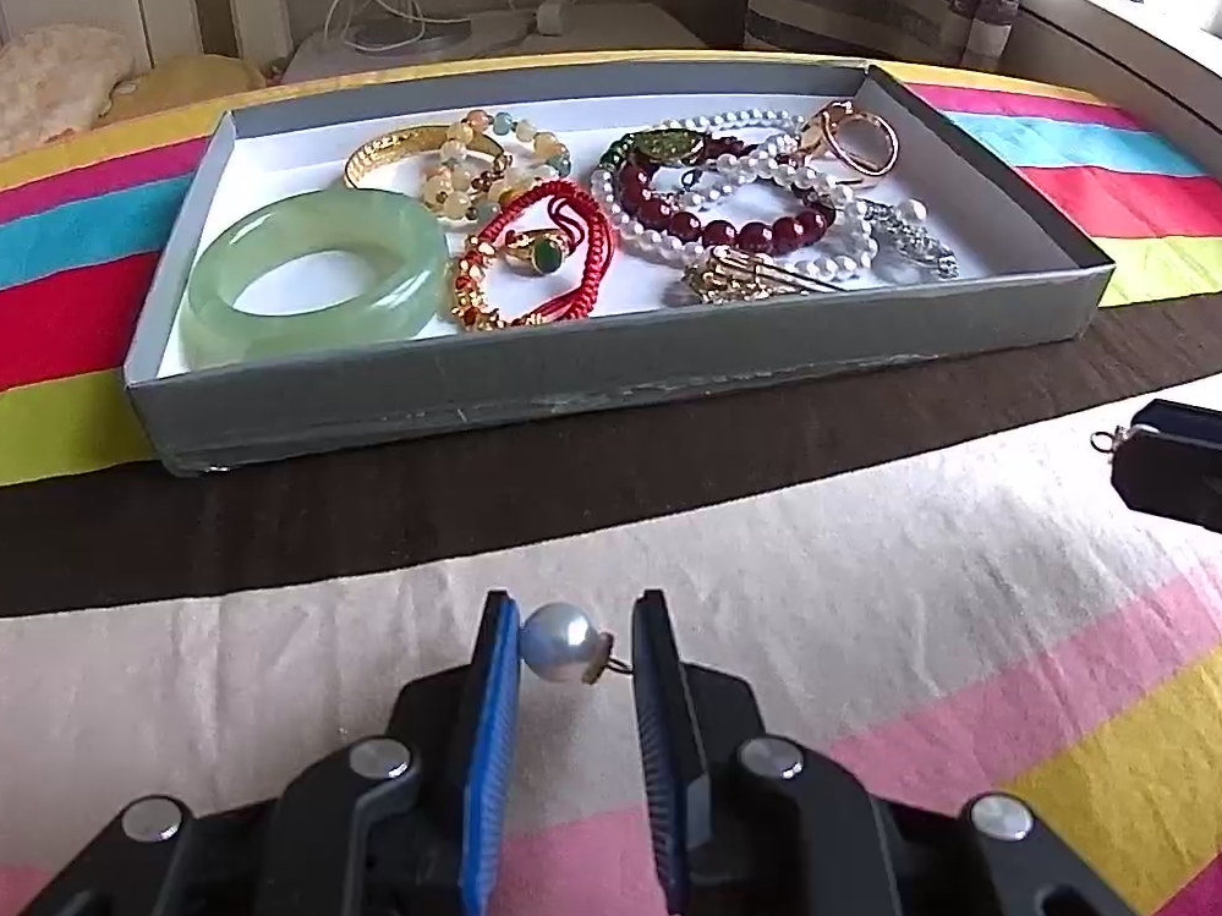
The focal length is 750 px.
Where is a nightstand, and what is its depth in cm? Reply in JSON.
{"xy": [483, 38], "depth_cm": 81.2}
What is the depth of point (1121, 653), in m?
0.138
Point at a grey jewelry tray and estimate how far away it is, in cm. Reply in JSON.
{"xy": [581, 368], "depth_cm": 17.3}
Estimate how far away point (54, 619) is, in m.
0.140
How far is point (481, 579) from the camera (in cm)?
15.4
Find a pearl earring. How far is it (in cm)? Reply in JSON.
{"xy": [563, 640], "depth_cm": 12.0}
